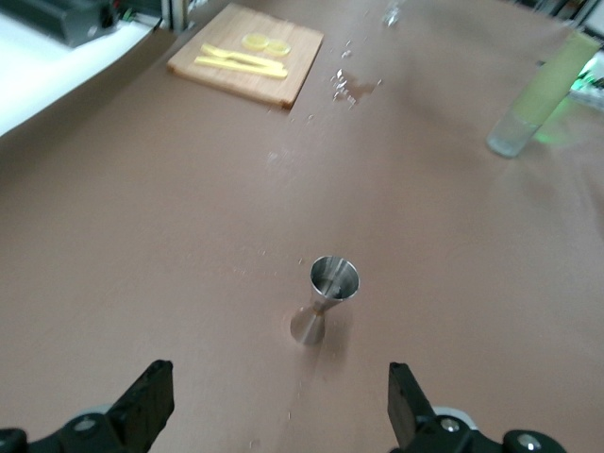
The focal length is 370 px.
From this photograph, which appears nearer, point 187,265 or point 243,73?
point 187,265

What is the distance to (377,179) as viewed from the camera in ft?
2.028

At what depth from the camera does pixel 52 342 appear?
1.172 feet

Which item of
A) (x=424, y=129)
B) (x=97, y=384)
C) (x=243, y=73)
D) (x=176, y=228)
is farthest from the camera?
(x=424, y=129)

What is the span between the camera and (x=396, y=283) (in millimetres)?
494

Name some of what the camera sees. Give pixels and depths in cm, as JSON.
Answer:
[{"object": "steel jigger", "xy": [326, 301], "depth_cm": 33.4}, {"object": "green bottle", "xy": [543, 93], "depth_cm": 64.6}, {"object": "wooden cutting board", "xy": [283, 80], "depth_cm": 70.7}]

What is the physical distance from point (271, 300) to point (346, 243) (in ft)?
0.471

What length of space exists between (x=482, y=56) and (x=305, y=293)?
39.76 inches

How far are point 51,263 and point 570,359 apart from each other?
0.652 metres

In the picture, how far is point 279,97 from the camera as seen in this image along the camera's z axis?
67.1 centimetres

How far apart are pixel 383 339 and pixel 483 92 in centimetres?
76.7

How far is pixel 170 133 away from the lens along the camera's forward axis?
574mm

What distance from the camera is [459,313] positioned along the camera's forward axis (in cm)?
48.5

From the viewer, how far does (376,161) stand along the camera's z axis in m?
0.647

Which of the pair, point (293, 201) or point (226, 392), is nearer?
point (226, 392)

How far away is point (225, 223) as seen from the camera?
49.3cm

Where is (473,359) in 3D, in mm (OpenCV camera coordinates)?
(207, 159, 448)

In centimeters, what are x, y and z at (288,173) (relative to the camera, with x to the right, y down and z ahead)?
(-2.7, -9.1, 57.9)
